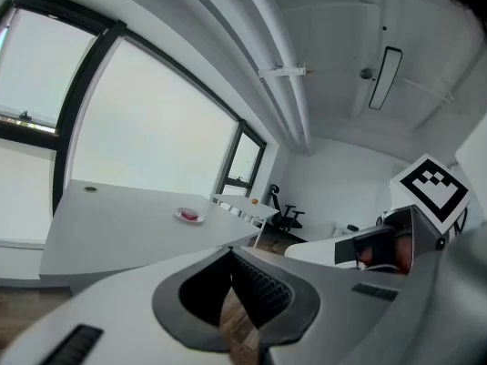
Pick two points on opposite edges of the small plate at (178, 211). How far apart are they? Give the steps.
True size ≈ 13.9 cm
Opposite edges: (174, 211), (203, 219)
Apparent size = √((203 − 174)² + (219 − 211)²) = 30 px
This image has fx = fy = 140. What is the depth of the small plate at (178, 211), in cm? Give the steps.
Distance = focal length × true size ÷ apparent size = 140 × 13.9 ÷ 30 = 64.9 cm
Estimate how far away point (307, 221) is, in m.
2.636
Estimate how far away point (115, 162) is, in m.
0.821
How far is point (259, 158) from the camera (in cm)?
238.1
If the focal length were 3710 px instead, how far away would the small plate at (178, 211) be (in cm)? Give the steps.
Distance = focal length × true size ÷ apparent size = 3710 × 13.9 ÷ 30 = 1719.0 cm
